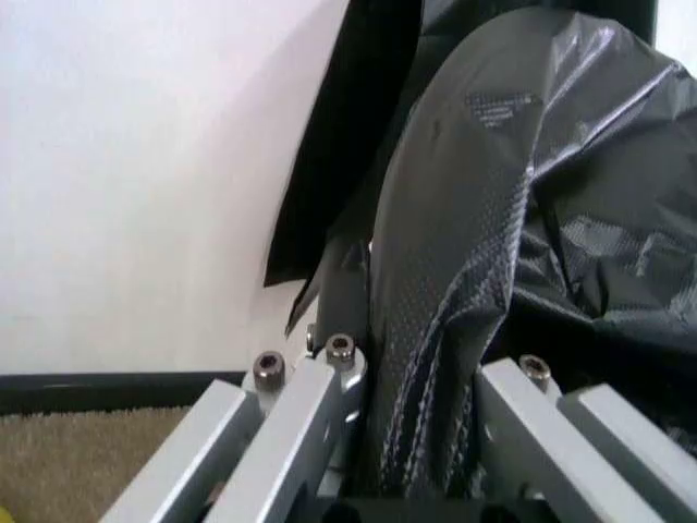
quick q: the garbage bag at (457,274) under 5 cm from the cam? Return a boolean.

false

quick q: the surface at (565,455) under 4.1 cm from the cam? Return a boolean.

false

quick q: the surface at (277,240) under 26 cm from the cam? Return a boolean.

false

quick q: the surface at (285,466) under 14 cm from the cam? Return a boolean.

true

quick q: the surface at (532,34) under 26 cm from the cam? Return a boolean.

true

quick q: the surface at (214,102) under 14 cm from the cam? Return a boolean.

false

